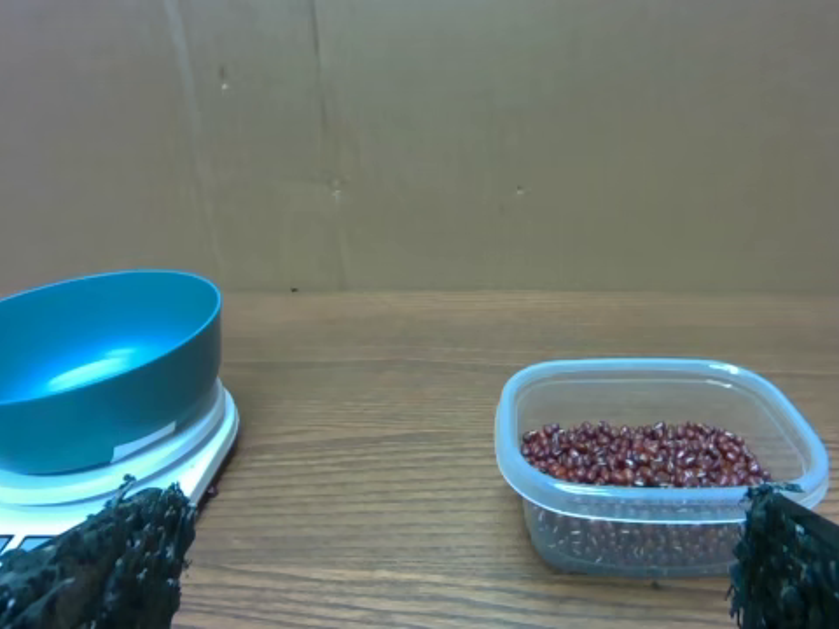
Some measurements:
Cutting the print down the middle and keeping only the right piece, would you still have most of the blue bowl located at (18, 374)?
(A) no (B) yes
A
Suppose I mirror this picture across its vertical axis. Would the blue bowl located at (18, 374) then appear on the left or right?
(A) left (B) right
B
